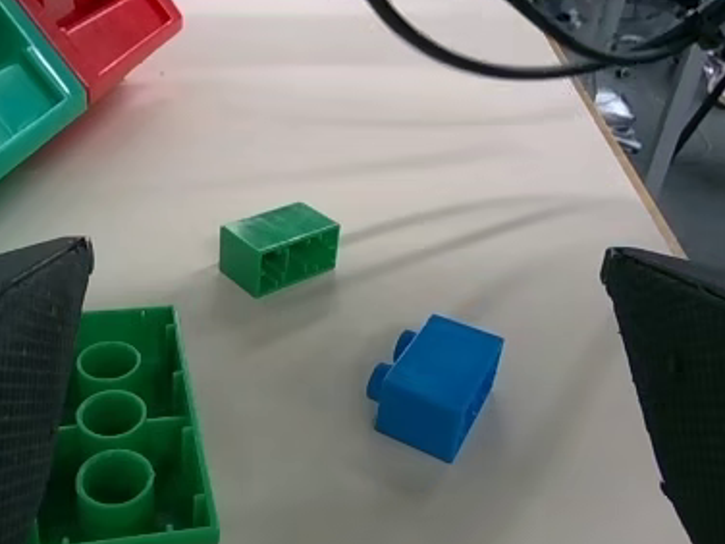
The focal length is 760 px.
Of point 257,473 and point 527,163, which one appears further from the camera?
point 527,163

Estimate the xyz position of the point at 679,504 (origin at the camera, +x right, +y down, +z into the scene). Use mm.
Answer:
(35, 25, 88)

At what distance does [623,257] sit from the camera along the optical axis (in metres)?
0.100

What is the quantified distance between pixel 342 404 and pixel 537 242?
0.117 meters

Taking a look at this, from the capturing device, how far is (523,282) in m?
0.255

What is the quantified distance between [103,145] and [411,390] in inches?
7.44

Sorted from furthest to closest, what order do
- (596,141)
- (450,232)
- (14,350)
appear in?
1. (596,141)
2. (450,232)
3. (14,350)

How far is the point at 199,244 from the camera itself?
9.80 inches

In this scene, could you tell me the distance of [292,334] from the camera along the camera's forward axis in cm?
21.5

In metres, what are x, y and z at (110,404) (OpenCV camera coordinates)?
(-0.051, 0.027, 0.151)

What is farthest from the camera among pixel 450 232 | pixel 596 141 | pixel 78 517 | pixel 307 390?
pixel 596 141

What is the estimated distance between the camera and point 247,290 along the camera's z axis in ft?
0.753

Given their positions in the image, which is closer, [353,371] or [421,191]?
[353,371]

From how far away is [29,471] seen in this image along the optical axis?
7.8 cm

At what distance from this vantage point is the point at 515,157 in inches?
13.42

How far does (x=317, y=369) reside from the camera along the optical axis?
20.4 cm

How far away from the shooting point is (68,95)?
264mm

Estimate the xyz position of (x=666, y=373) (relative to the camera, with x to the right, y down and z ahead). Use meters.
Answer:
(0.035, 0.011, 0.091)

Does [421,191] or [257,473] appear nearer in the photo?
[257,473]

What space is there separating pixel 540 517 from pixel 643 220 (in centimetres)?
16.8

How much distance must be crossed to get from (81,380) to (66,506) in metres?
0.026

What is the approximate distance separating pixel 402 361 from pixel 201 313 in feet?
0.214

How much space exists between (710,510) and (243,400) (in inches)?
4.96
